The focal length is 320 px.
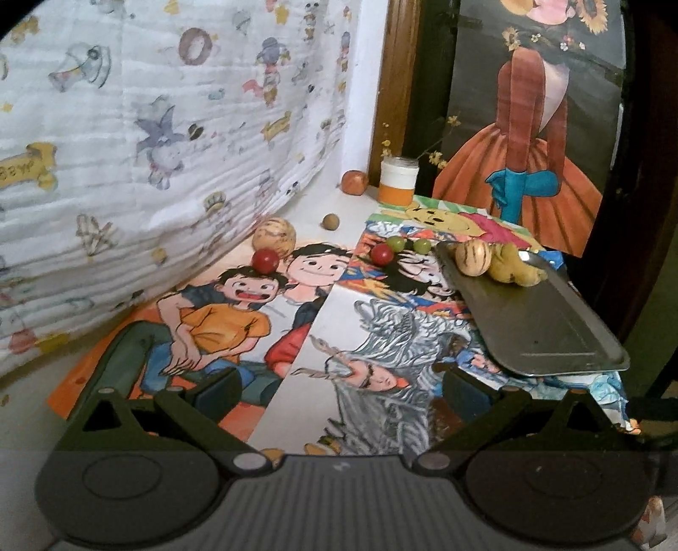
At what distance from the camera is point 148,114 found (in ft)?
0.544

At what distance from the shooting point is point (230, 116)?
0.250 metres

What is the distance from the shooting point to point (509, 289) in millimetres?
382

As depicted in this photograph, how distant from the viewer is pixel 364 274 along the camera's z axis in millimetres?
374

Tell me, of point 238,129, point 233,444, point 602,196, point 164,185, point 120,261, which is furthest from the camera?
point 602,196

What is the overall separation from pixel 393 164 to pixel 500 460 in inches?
25.57

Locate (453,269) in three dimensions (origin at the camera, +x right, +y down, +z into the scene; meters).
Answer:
(0.147, -0.031, 0.395)

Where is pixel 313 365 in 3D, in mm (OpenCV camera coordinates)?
(-21, 54, 233)

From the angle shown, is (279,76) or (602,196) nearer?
(279,76)

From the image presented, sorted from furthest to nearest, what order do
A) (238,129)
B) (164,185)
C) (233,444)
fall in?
(238,129) → (164,185) → (233,444)

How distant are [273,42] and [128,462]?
37.7 centimetres

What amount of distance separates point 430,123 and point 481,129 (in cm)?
15.9

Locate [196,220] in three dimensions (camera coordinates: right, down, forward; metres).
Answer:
(-0.126, -0.064, 0.248)

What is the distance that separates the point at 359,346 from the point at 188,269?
0.571 feet

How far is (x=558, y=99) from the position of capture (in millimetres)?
651

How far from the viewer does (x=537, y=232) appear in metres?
0.881

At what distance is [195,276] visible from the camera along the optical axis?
30.6cm

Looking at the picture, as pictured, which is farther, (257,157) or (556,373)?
(257,157)

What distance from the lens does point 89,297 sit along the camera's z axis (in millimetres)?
168

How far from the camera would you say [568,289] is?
0.375 meters

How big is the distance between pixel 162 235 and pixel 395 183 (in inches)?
20.62

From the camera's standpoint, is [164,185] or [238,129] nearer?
[164,185]

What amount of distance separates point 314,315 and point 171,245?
0.469 ft
